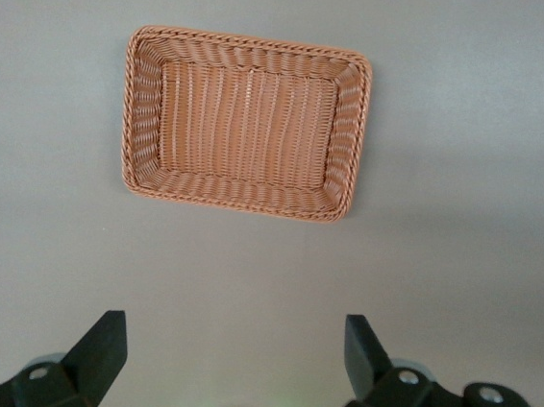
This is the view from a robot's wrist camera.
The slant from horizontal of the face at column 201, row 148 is 2 deg.
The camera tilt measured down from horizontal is 77 deg.
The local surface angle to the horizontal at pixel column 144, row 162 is 65 deg.
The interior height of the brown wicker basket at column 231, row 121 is 55 mm.
